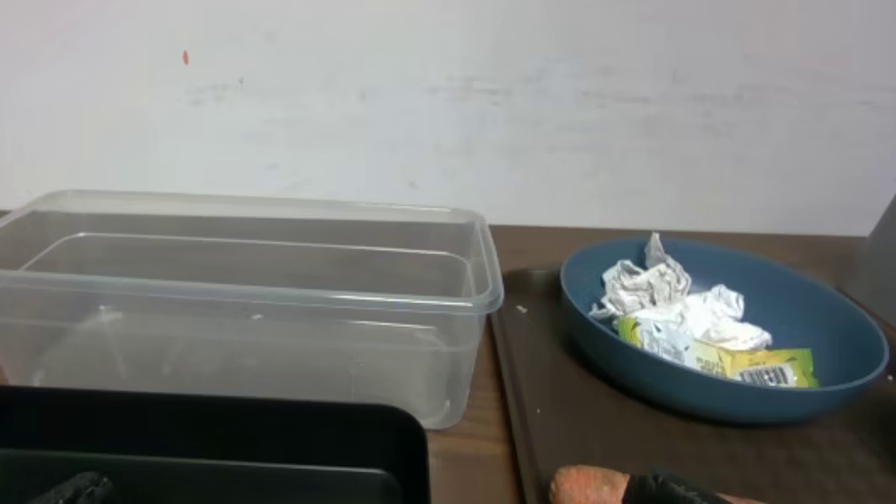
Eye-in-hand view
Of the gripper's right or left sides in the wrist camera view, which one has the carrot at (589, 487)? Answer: right
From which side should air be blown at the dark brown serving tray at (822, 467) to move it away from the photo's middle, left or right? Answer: left
